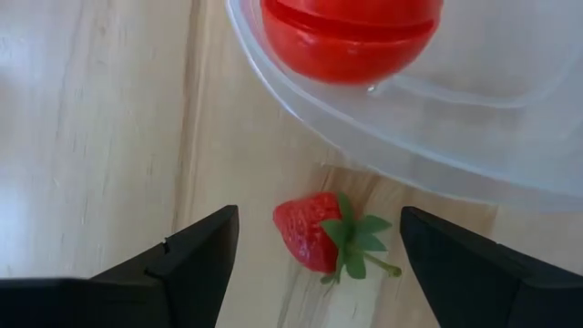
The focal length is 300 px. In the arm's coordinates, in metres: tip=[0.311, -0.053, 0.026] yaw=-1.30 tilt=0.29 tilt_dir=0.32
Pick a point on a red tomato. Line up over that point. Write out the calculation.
Red tomato: pixel (351, 37)
Spot straight below the gripper: (317, 208)
Offset right in the image ≈ 0.008 m
Offset up in the image ≈ 0.060 m
Image right, in the arm's axes = (cos(yaw), sin(yaw)) = (cos(-1.30), sin(-1.30)) = (0.267, -0.964)
Image up, in the arm's axes = (-sin(yaw), cos(yaw)) = (0.964, 0.267)
Move = offset right × image right + offset up × image up = 0.008 × (0.267, -0.964) + 0.060 × (0.964, 0.267) = (0.060, 0.008) m
Target = tip + move = (0.311, -0.053) + (0.060, 0.008) = (0.371, -0.045) m
Length of the move = √(0.060² + 0.008²) = 0.061 m
Lined up already (within 0.02 m)? 0.061 ≥ 0.02, so no
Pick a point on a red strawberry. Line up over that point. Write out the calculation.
Red strawberry: pixel (314, 233)
Spot straight below the gripper: (317, 208)
Offset right in the image ≈ -0.001 m
Offset up in the image ≈ -0.011 m
Image right, in the arm's axes = (cos(yaw), sin(yaw)) = (cos(-1.30), sin(-1.30)) = (0.267, -0.964)
Image up, in the arm's axes = (-sin(yaw), cos(yaw)) = (0.964, 0.267)
Move = offset right × image right + offset up × image up = -0.001 × (0.267, -0.964) + (-0.011) × (0.964, 0.267) = (-0.011, -0.002) m
Target = tip + move = (0.311, -0.053) + (-0.011, -0.002) = (0.300, -0.055) m
Length of the move = √((-0.011)² + (-0.002)²) = 0.011 m
Lined up already (within 0.02 m)? 0.011 < 0.02, so yes
